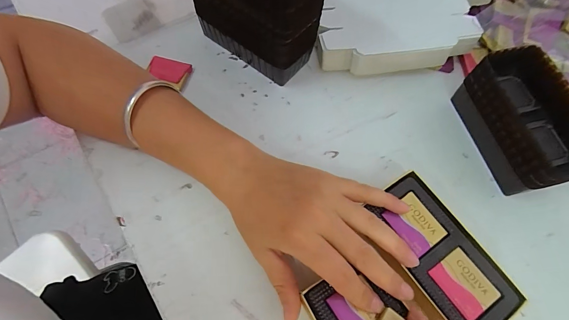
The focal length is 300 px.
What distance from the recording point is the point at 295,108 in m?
0.29

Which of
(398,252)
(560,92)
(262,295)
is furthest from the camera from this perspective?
(560,92)

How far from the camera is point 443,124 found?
0.961 ft

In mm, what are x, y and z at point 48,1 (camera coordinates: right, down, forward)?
(-261, -175, 338)

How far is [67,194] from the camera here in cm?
97.7

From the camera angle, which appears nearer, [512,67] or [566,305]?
[566,305]

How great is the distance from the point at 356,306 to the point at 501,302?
9.9 centimetres

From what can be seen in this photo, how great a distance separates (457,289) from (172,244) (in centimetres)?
20.9

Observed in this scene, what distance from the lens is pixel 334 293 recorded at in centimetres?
19.9

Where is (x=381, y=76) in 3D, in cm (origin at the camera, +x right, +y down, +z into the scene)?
(9.9, -8.4, 30.9)

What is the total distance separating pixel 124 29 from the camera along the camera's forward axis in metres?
0.32

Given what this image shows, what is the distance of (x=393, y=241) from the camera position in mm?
199

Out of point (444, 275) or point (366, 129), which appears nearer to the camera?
point (444, 275)

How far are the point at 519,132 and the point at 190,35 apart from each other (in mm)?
317

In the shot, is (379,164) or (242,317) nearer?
(242,317)

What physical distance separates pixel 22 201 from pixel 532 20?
50.99 inches

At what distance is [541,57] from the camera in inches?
10.20

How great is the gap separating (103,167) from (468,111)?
1.087ft

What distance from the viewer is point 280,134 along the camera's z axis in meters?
0.28

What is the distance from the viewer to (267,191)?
0.679 ft

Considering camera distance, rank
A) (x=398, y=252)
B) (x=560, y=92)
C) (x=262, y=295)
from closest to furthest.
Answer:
(x=398, y=252) < (x=262, y=295) < (x=560, y=92)

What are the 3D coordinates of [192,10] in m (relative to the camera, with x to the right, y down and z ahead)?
(-0.100, -0.162, 0.332)

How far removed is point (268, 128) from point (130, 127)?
11.6 cm
